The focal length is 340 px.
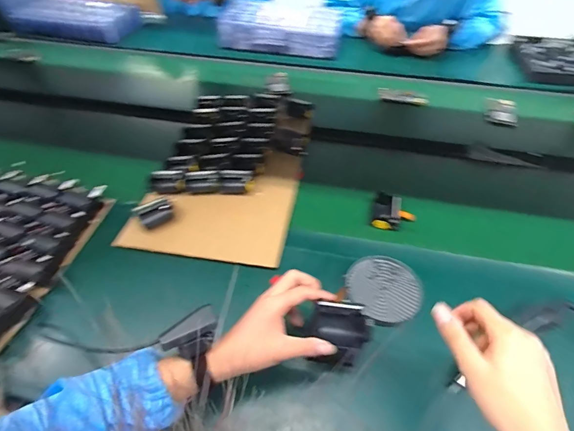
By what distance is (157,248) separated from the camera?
2.097 ft

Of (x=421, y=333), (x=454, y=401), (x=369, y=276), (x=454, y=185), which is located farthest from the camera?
(x=454, y=185)

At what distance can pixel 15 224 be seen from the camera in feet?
2.102

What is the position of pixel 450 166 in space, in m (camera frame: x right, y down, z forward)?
(0.438, -0.131, 0.908)

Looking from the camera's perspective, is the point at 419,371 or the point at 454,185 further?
the point at 454,185

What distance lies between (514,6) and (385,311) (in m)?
1.180

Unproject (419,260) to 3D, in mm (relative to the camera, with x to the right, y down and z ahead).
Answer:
(226, 77, 581)

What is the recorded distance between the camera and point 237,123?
83.8 centimetres

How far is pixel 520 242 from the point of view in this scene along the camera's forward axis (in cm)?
70.7

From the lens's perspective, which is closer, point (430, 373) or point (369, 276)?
point (430, 373)

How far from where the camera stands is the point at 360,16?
1.181 metres

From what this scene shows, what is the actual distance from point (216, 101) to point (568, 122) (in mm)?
950

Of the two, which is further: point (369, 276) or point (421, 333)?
point (369, 276)

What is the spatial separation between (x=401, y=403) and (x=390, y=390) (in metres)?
0.021

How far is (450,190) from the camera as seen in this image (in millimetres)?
937

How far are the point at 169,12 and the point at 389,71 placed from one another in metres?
0.989

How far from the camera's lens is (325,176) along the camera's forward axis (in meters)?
0.951

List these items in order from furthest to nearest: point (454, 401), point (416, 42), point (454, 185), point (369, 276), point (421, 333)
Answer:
1. point (416, 42)
2. point (454, 185)
3. point (369, 276)
4. point (421, 333)
5. point (454, 401)

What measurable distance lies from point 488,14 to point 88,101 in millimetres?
1449

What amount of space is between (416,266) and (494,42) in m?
1.048

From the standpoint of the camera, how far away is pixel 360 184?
3.205 feet

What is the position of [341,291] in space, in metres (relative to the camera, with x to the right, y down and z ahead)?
(0.072, 0.101, 0.451)

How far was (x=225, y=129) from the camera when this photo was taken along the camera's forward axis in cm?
82.1
